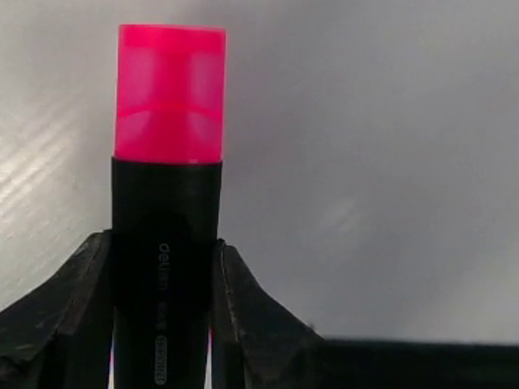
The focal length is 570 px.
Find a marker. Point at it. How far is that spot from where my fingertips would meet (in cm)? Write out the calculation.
Where the fingertips would meet: at (163, 253), depth ≈ 14.9 cm
Marker: at (173, 66), depth ≈ 11.7 cm
Ahead = object depth - fingertip depth = 11.7 - 14.9 = -3.2 cm
Right of the fingertips ≈ 0.3 cm
Down from the fingertips ≈ -4.2 cm
Straight-line distance = √(ahead² + right² + down²) = √((-3.2)² + 0.3² + (-4.2)²) = 5.3 cm
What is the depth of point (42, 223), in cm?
19.3
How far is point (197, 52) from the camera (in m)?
0.117
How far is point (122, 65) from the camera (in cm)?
11.9
